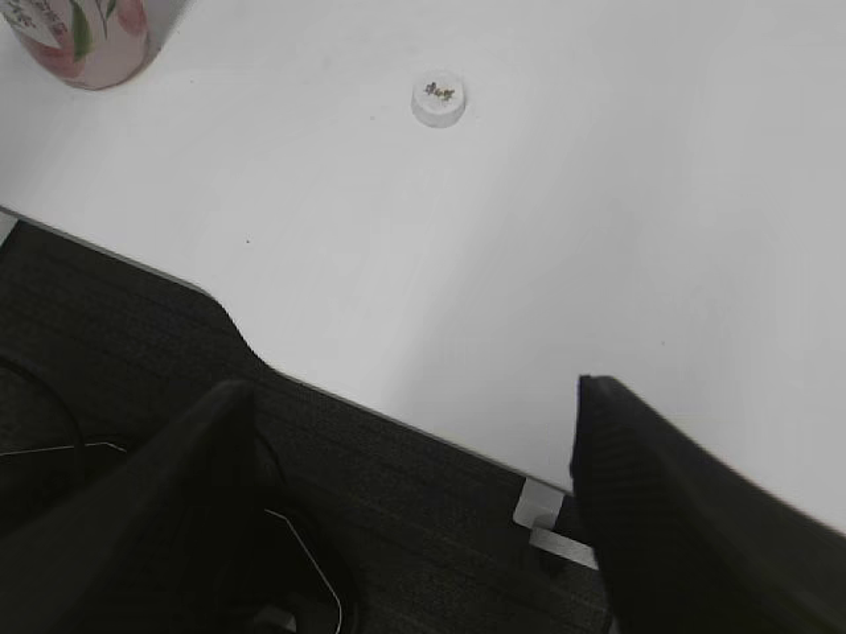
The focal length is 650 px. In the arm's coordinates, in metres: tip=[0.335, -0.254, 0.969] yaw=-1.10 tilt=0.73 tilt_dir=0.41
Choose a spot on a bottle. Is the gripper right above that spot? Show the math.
Bottle: at (93, 42)
Going straight down, the gripper lands at: (380, 486)
Gap right in the image ≈ -0.151 m
Gap up in the image ≈ 0.207 m
Image right, in the arm's axes = (cos(yaw), sin(yaw)) = (cos(-1.10), sin(-1.10)) = (0.454, -0.891)
Image up, in the arm's axes = (-sin(yaw), cos(yaw)) = (0.891, 0.454)
Move = gap right × image right + gap up × image up = -0.151 × (0.454, -0.891) + 0.207 × (0.891, 0.454) = (0.116, 0.229) m
Goal = tip + move = (0.335, -0.254) + (0.116, 0.229) = (0.451, -0.025) m
Distance to move = √(0.116² + 0.229²) = 0.257 m
Lined up (within 0.02 m)? 0.257 ≥ 0.02, so no
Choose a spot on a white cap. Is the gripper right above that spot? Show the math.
White cap: at (439, 99)
Going straight down, the gripper lands at: (380, 486)
Gap right in the image ≈ 0.024 m
Gap up in the image ≈ 0.191 m
Image right, in the arm's axes = (cos(yaw), sin(yaw)) = (cos(-1.10), sin(-1.10)) = (0.454, -0.891)
Image up, in the arm's axes = (-sin(yaw), cos(yaw)) = (0.891, 0.454)
Move = gap right × image right + gap up × image up = 0.024 × (0.454, -0.891) + 0.191 × (0.891, 0.454) = (0.181, 0.065) m
Goal = tip + move = (0.335, -0.254) + (0.181, 0.065) = (0.516, -0.189) m
Distance to move = √(0.181² + 0.065²) = 0.192 m
Lined up (within 0.02 m)? 0.192 ≥ 0.02, so no
